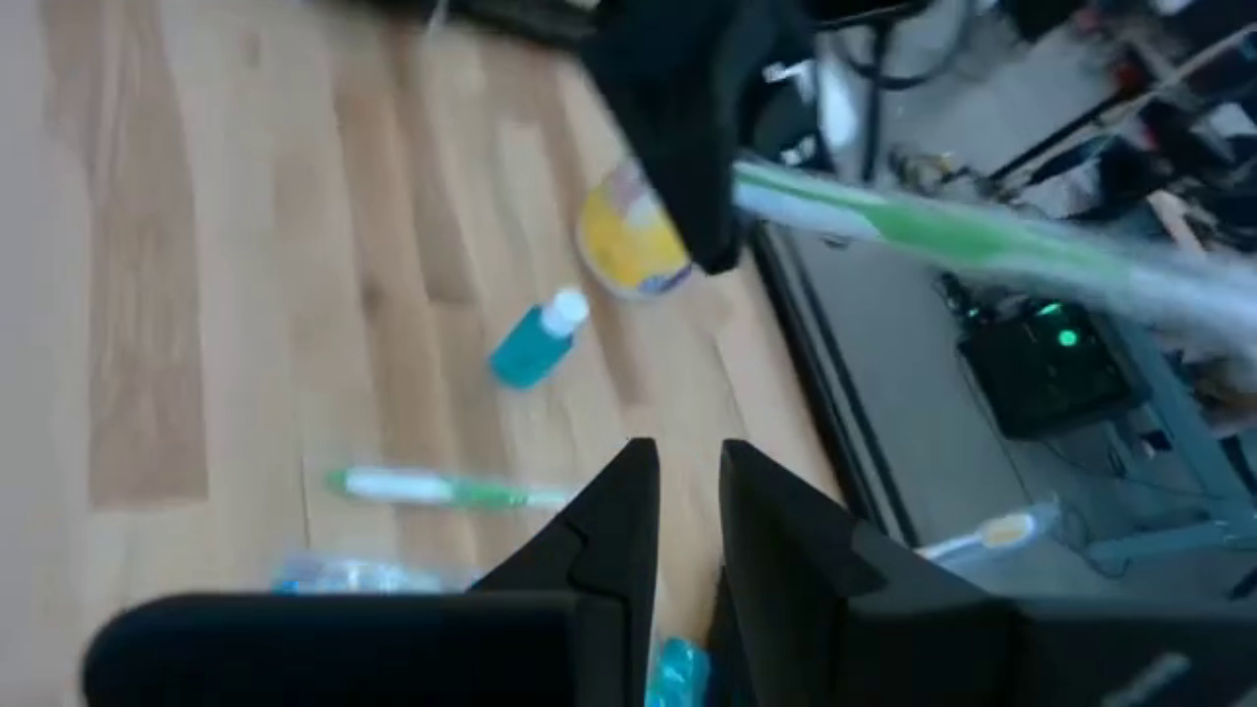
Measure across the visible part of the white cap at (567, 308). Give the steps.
Real span ≈ 3.1 cm
Opposite edges: (546, 330), (583, 294)
Apparent span = √((583 − 546)² + (330 − 294)²) = 52 px
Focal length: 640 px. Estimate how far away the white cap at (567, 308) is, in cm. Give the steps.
Distance = focal length × real span ÷ apparent span = 640 × 3.1 ÷ 52 = 38.2 cm
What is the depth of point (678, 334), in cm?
56.2
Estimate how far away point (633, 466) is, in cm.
9.3
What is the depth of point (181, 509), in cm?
31.0
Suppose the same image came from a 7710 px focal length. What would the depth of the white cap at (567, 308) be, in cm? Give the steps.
Distance = focal length × real span ÷ apparent span = 7710 × 3.1 ÷ 52 = 459.6 cm
